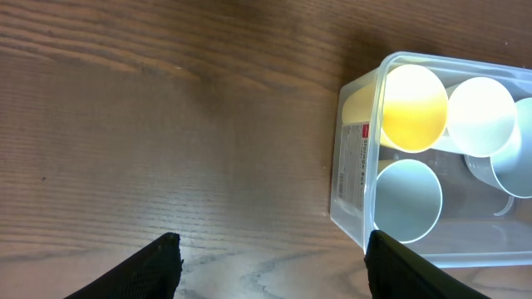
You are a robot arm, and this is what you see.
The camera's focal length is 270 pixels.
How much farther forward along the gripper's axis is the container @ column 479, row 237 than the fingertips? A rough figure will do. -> 19 cm
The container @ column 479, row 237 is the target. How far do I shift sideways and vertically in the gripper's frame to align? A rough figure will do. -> 27 cm right and 17 cm down
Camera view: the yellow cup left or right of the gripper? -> right
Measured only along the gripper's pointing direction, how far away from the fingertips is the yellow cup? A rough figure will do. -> 18 cm
